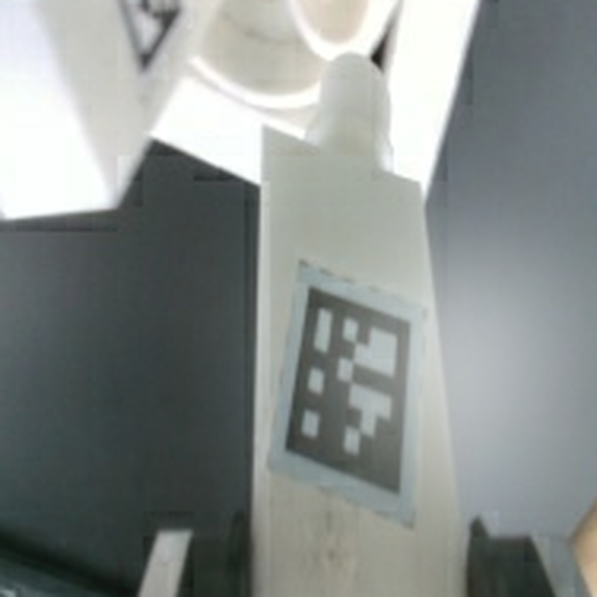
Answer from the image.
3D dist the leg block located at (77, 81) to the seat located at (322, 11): 86 mm
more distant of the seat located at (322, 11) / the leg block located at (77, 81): The seat
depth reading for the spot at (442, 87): 174 mm
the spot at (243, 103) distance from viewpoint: 190 mm
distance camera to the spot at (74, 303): 303 mm
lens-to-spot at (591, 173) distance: 208 mm
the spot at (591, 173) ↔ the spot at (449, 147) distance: 60 mm
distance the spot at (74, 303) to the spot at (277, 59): 176 mm
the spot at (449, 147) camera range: 215 mm
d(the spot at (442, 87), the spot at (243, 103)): 73 mm
